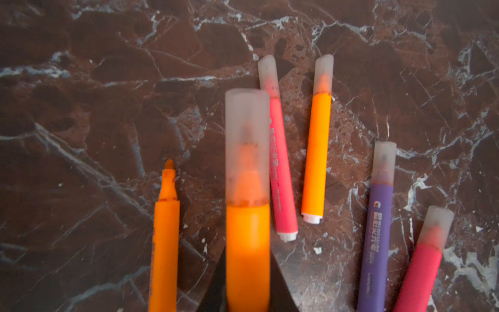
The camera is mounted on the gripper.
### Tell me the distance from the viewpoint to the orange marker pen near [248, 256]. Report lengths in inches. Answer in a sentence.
The camera is separated from the orange marker pen near [248, 256] by 2.2 in.

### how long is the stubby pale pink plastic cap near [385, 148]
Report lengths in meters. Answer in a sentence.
The physical length of the stubby pale pink plastic cap near [385, 148] comes to roughly 0.035 m.

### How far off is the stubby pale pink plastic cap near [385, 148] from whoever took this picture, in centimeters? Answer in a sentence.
Measured from the camera, the stubby pale pink plastic cap near [385, 148] is 15.1 cm away.

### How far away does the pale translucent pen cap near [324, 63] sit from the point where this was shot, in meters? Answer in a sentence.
The estimated depth of the pale translucent pen cap near [324, 63] from the camera is 0.154 m.

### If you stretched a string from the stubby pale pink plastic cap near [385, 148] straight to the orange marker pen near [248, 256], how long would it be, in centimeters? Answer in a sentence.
The real-world distance between the stubby pale pink plastic cap near [385, 148] and the orange marker pen near [248, 256] is approximately 15.6 cm.

